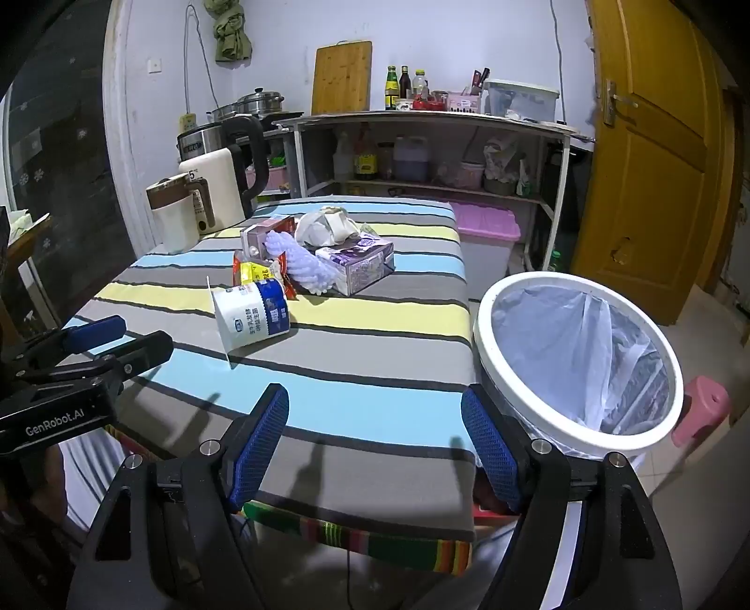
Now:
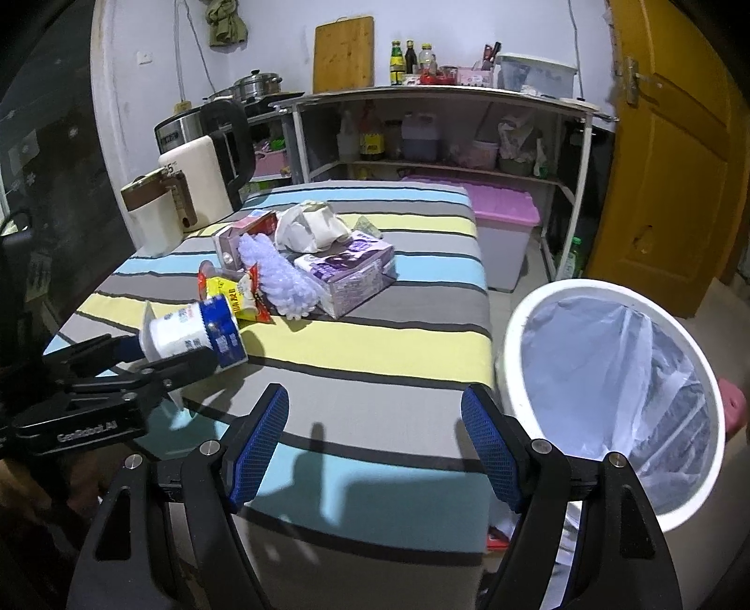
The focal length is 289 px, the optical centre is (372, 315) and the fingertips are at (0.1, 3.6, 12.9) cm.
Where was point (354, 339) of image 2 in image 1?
[362, 311]
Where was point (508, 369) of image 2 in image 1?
[484, 337]
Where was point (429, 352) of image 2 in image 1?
[421, 320]
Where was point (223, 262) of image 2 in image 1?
[249, 254]
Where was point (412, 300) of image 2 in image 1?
[407, 284]
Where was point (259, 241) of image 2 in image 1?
[284, 237]
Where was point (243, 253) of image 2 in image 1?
[270, 246]
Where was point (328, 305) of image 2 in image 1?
[342, 285]
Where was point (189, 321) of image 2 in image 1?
[248, 294]
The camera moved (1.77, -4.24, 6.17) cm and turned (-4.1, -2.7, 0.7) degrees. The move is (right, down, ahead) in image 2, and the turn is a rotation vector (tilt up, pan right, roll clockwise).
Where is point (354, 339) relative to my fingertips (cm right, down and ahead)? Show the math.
Match in image 1: (362, 311)
Lens distortion: small
Without the rotation = (362, 311) rotated by (4.1, 2.7, -0.7) degrees = (375, 290)
Parallax in y = 290 - 339 = -49 px
Pixels from centre = 290 - 315 = -25 px
Depth = (focal length · move down - pixels from centre · move ahead) / parallax = (289 · (-4.24) - (-25) · 6.17) / (-49) = (-1225.36 - (-154.25)) / (-49) = -1071.11 / (-49) = 21.9 cm
Right of the camera = (x - centre x) · depth / focal length = (354 - 372) · 21.9 / 289 = -1.4 cm
Down from the camera = (y - centre y) · depth / focal length = (339 - 315) · 21.9 / 289 = 1.8 cm
From the fingertips = (right, down, depth) - fingertips = (-1.4, 1.8, 21.9) - (0.1, 3.6, 12.9) = (-1.5, -1.8, 9.0) cm
Between the fingers? no
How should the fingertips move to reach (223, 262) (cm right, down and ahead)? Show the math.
Match in image 1: (249, 254)
Lens distortion: too large to triangulate
Depth by eye ≈ 28.0 cm
Right of the camera ≈ -16.2 cm
Down from the camera ≈ -5.8 cm
From the fingertips = (right, down, depth) - fingertips = (-16.2, -5.8, 28.0) - (0.1, 3.6, 12.9) = (-16.3, -9.4, 15.1) cm
Between the fingers? no
